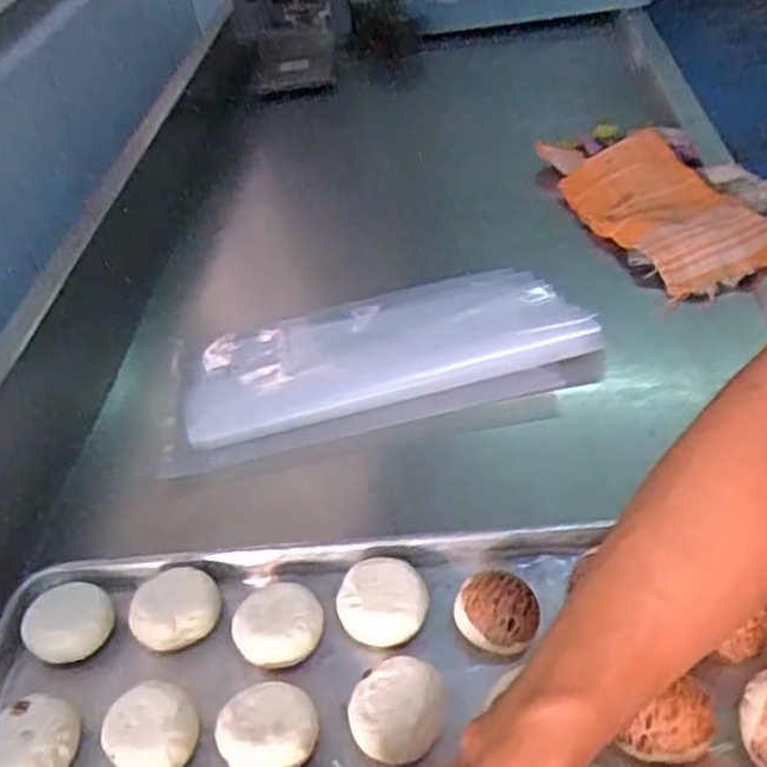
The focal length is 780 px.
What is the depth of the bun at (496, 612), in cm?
49.5
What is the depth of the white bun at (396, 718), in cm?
46.4
